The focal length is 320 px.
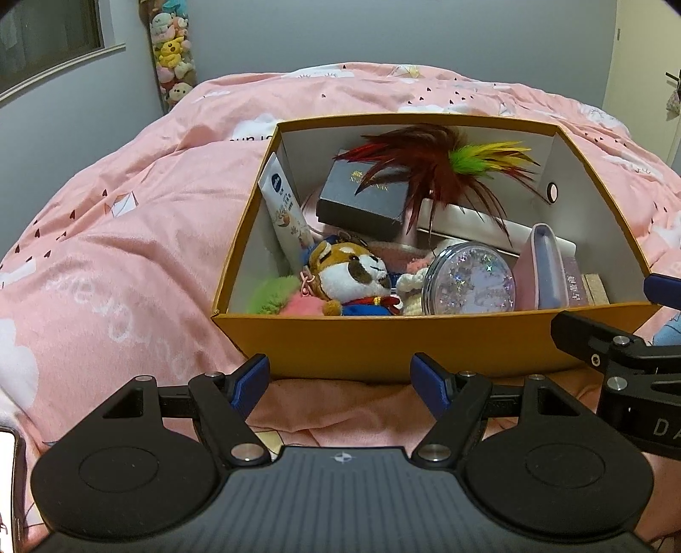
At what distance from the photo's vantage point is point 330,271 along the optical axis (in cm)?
24.1

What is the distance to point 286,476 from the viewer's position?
0.171 ft

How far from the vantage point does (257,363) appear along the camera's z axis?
12.6 cm

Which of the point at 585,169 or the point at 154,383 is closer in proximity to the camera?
the point at 154,383

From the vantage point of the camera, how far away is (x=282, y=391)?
23.8 centimetres

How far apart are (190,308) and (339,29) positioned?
82.24 inches

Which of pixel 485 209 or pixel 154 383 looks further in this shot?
pixel 485 209

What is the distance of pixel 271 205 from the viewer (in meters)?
0.242

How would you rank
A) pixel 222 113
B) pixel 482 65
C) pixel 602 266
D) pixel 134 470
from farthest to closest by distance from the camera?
1. pixel 482 65
2. pixel 222 113
3. pixel 602 266
4. pixel 134 470

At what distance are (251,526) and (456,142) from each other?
331 mm

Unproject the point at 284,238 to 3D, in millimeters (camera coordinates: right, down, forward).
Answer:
(-49, -38, 267)

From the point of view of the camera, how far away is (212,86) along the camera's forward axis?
92.7cm

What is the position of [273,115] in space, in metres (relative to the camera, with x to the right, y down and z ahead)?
(-0.122, -0.297, 0.499)

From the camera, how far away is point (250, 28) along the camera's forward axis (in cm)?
149.4

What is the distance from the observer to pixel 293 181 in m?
0.345

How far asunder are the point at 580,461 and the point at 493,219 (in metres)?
0.250

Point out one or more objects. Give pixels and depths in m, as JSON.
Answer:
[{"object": "pink duvet", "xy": [128, 238], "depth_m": 0.200}, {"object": "feather toy", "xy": [439, 166], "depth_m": 0.266}, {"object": "orange box", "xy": [383, 340], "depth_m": 0.178}]

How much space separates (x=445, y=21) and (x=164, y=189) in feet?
6.902
